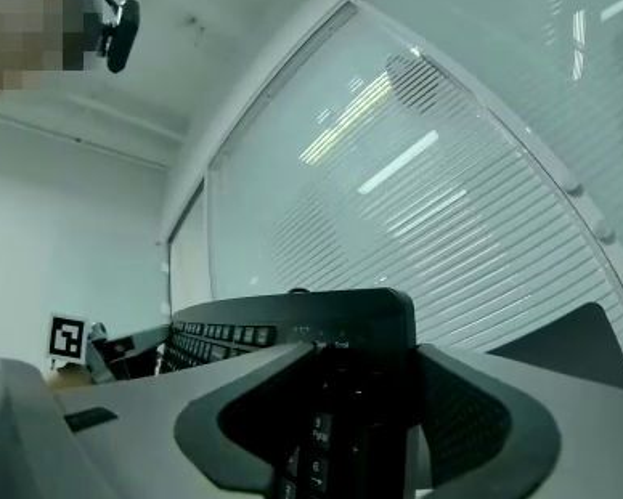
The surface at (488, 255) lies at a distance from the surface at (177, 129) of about 2858 mm.
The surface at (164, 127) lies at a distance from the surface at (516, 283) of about 2894 mm.
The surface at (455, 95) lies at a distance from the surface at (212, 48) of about 2259 mm.
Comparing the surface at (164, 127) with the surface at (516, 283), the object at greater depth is the surface at (164, 127).
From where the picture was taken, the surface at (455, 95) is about 419 mm away.
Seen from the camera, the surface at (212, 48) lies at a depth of 1717 mm.
